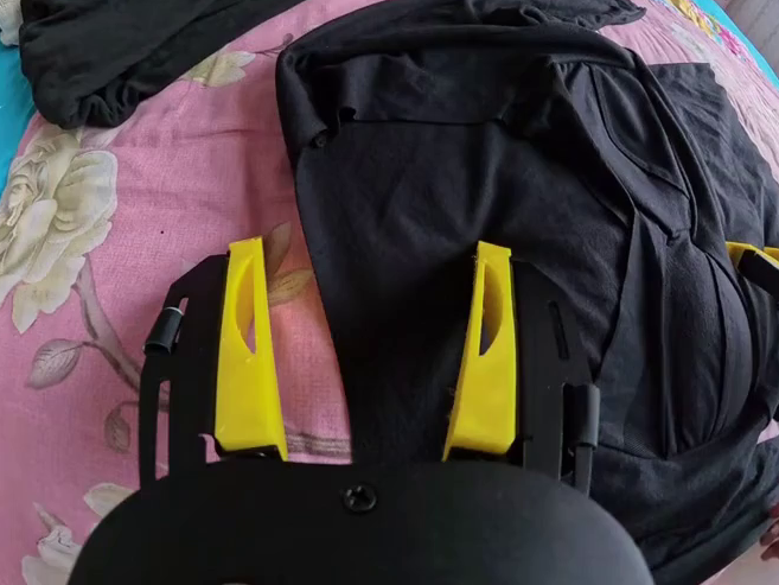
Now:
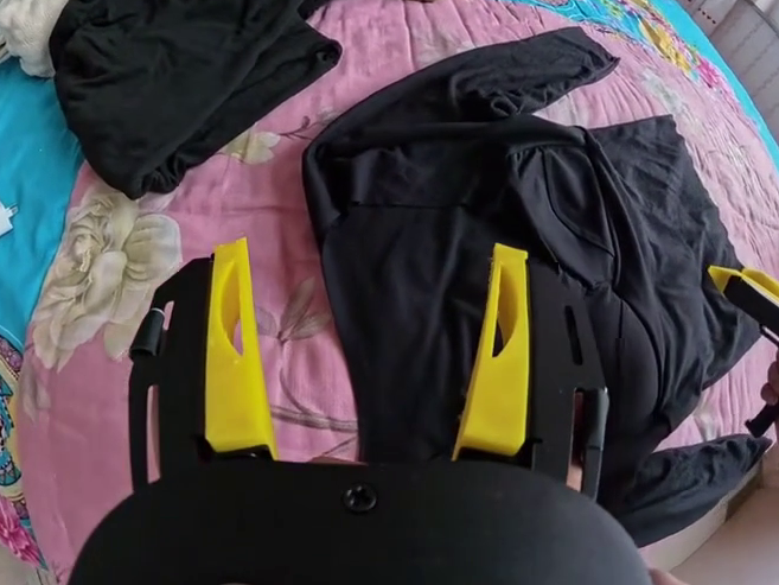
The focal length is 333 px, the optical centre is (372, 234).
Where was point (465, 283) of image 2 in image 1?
[512, 222]
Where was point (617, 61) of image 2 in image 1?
[643, 10]
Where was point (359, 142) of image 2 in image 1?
[354, 49]
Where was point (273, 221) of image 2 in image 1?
[236, 147]
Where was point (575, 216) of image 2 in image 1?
[636, 148]
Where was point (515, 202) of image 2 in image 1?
[567, 116]
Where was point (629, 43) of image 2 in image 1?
[650, 0]
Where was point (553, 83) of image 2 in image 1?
[583, 15]
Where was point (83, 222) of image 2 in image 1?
[21, 171]
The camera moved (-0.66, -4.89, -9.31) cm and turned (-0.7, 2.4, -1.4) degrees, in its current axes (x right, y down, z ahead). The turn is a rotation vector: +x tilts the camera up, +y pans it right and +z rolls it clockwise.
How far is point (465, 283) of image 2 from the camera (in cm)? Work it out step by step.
In image 1: (512, 222)
Lens distortion: small
Without the rotation = (512, 222) rotated by (0.7, -2.4, 1.4) degrees = (496, 221)
Shift in y = 221 - 283 = -62 px
Pixels from centre = 221 - 234 = -13 px
Depth = (focal length * move down - pixels from centre * move ahead) / shift = (333 * (-4.89) - (-13) * (-9.31)) / (-62) = (-1628.37 - 121.03) / (-62) = -1749.4 / (-62) = 28.2 cm
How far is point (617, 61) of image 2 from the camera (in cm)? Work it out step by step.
In image 1: (643, 10)
Lens distortion: too large to triangulate
Depth by eye ≈ 50.1 cm
